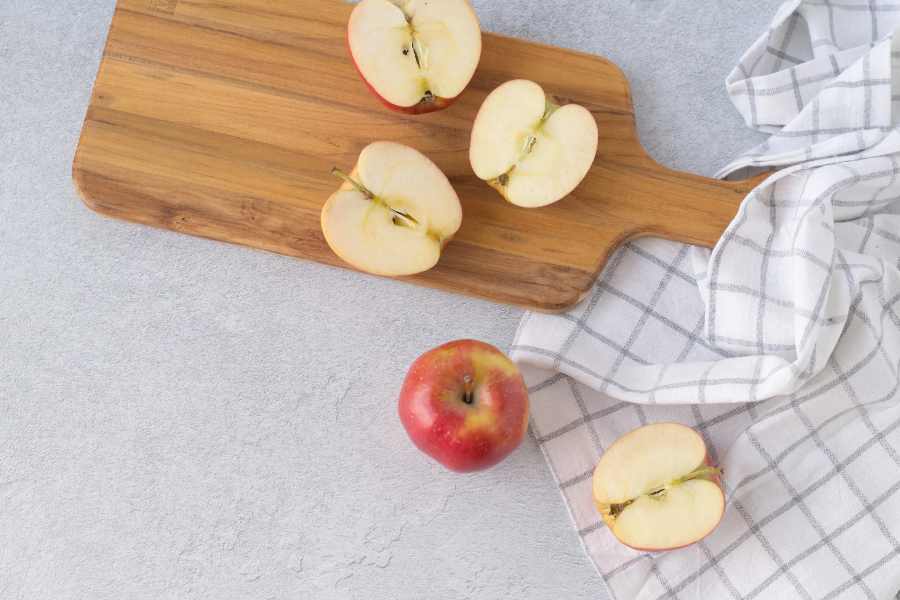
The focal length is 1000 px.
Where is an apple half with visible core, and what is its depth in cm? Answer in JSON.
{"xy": [391, 211], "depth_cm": 55.3}
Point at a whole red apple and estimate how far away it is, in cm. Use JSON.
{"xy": [464, 405], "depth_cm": 53.6}
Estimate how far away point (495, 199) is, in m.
0.584
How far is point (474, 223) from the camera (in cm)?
58.2
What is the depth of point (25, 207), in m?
0.595
